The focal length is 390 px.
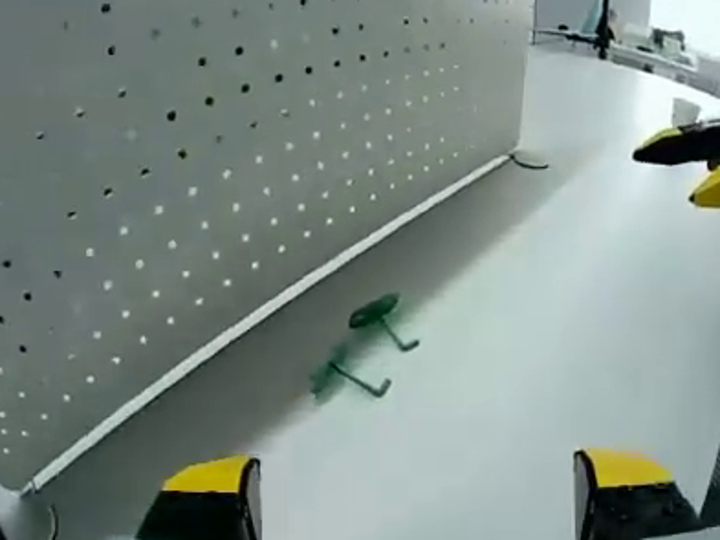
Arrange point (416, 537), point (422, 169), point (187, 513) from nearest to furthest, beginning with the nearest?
1. point (187, 513)
2. point (416, 537)
3. point (422, 169)

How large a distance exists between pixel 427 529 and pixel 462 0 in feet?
1.434

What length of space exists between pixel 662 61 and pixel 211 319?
3742 millimetres

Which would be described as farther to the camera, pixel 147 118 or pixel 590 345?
pixel 590 345

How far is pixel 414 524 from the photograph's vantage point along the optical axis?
0.179 metres

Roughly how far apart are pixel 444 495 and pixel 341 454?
0.219 feet

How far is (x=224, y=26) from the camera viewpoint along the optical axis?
0.627 feet

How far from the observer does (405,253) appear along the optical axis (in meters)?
0.363

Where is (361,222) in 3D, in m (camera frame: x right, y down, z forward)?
(0.001, -0.044, 0.359)

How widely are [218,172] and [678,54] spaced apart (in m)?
4.189

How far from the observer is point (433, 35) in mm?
308

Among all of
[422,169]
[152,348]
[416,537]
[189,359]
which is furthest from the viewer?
[422,169]

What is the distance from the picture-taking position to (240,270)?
28.4 centimetres

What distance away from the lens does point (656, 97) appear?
872mm

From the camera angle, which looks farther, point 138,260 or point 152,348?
point 152,348

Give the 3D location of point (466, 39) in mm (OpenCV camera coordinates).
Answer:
(102, -240, 339)

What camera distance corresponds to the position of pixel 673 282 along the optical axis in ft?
0.940

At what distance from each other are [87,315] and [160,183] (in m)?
0.097

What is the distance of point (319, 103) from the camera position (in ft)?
0.878

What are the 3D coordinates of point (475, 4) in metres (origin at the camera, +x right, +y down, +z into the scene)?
(0.109, -0.278, 0.322)

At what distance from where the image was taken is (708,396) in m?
0.191

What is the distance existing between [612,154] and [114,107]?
0.654m
